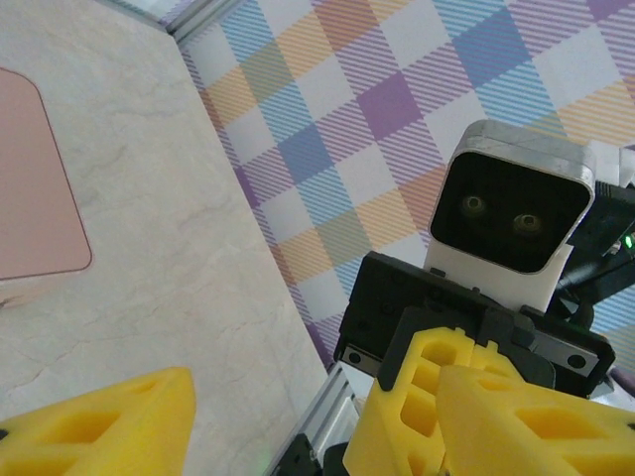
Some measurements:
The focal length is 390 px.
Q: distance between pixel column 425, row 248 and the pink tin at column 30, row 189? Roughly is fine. 58 cm
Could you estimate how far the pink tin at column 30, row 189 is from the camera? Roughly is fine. 29 cm
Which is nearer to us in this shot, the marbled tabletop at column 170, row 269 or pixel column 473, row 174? pixel column 473, row 174
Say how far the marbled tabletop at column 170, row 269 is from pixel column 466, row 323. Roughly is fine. 43 cm
